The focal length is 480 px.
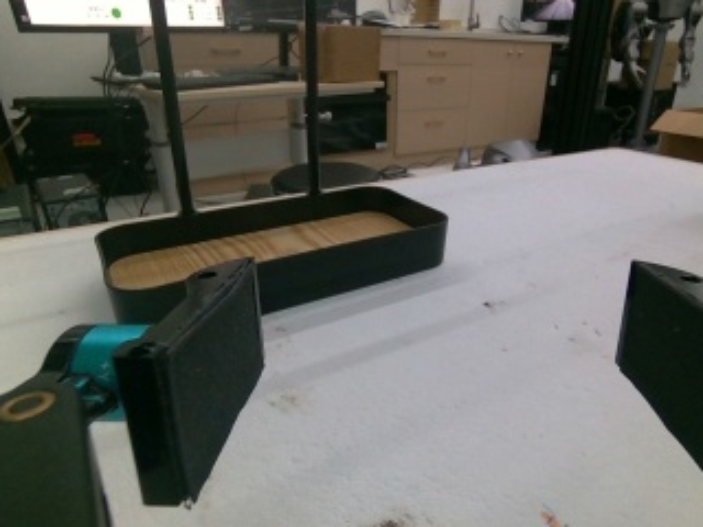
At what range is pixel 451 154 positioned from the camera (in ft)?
10.670

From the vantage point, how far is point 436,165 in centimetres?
315.2

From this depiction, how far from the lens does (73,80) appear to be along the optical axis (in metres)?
2.601

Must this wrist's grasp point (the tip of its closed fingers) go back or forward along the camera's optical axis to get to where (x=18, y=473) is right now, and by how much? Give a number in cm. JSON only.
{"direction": "back", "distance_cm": 6.2}

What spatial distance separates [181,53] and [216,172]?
73.4 centimetres

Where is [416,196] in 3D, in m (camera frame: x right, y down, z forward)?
(0.062, -0.064, 0.451)

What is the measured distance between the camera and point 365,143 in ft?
9.817

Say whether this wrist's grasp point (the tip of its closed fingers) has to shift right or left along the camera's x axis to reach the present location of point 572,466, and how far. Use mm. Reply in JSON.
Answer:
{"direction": "right", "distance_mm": 59}

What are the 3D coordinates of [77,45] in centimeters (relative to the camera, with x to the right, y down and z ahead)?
(-139.3, -112.1, 256.0)

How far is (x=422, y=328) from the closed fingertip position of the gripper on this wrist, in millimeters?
138

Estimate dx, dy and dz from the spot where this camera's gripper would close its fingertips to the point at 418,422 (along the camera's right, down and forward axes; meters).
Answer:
(0.007, 0.055, 0.073)

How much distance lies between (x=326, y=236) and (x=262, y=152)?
1772 millimetres

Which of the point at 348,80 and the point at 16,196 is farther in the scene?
the point at 348,80

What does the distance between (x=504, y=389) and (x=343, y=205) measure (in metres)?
0.209

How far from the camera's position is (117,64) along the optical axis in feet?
5.229

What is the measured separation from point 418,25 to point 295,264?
3.175m

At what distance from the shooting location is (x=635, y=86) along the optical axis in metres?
3.185

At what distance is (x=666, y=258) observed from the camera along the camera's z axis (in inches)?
12.53

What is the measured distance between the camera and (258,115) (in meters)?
2.023

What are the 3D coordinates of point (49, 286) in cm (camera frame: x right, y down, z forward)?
(-17.8, 1.4, 29.7)

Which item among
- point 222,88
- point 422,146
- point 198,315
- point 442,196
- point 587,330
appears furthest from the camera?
point 422,146

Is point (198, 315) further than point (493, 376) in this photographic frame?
No

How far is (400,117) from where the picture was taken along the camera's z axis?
117.43 inches

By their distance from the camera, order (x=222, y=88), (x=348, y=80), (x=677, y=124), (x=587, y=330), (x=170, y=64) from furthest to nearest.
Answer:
(x=677, y=124) → (x=348, y=80) → (x=222, y=88) → (x=170, y=64) → (x=587, y=330)

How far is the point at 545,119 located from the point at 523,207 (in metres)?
3.535

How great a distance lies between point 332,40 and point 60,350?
5.493ft

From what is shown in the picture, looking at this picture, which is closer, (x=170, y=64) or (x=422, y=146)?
(x=170, y=64)
